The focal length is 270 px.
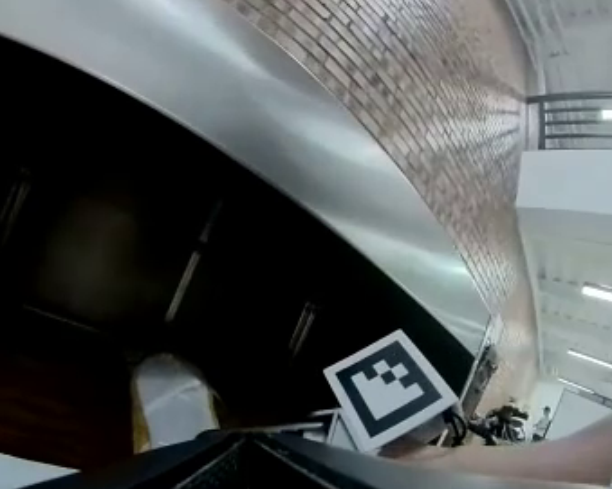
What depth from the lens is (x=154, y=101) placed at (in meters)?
0.111

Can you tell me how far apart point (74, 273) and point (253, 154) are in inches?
18.39

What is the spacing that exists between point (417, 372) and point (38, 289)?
1.884 feet

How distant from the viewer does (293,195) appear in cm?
15.9

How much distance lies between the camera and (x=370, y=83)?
96.0cm

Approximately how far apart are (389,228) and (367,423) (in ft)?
0.460

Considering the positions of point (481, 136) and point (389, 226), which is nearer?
point (389, 226)

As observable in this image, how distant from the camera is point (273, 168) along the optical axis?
150 mm

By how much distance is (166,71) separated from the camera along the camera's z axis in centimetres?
11.3

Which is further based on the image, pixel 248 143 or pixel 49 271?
pixel 49 271

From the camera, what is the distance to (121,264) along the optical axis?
441 mm

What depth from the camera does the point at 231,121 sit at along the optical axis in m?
0.134

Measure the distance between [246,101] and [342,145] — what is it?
0.068 metres

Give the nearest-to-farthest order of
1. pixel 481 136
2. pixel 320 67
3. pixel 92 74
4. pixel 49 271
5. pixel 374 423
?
pixel 92 74 → pixel 374 423 → pixel 49 271 → pixel 320 67 → pixel 481 136

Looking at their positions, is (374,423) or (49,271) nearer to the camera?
(374,423)

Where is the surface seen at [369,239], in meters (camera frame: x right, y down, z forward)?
(0.045, -0.004, 0.201)

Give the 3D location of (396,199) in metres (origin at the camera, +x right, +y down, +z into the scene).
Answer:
(0.070, -0.036, 0.218)

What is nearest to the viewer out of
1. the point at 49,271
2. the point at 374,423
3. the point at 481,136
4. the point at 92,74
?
the point at 92,74

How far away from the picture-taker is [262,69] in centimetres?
14.3

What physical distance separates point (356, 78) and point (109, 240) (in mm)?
915

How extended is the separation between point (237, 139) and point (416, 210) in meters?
0.163

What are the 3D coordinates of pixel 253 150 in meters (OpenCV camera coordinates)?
(-0.026, -0.050, 0.142)

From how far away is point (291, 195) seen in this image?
159 mm
